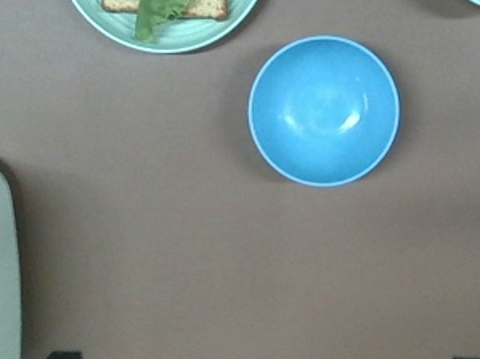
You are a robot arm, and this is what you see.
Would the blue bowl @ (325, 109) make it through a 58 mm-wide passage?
No.

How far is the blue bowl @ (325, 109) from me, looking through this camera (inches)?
23.5 in.

